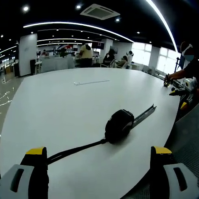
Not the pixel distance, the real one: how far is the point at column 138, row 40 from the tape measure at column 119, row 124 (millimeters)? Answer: Measured point to point, the point at column 138, row 40 and the tape measure at column 119, row 124 are 6902 millimetres apart.
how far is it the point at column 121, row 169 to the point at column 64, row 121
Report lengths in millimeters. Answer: The Euclidean distance from the point at column 121, row 169 to the point at column 64, row 121 measures 231 millimetres.
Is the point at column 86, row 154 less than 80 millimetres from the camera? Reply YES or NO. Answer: NO
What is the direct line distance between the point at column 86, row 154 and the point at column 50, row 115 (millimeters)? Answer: Taking depth into account, the point at column 86, row 154 and the point at column 50, row 115 are 200 millimetres apart.
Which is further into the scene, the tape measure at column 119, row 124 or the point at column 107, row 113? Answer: Out of the tape measure at column 119, row 124 and the point at column 107, row 113, the one further from the camera is the point at column 107, row 113.
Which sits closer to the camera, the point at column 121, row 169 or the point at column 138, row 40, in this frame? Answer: Between the point at column 121, row 169 and the point at column 138, row 40, the one closer to the camera is the point at column 121, row 169.
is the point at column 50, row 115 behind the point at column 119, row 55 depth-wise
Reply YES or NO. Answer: NO
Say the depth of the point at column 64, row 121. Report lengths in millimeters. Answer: Along the camera's viewing axis, the point at column 64, row 121 is 280 millimetres out.
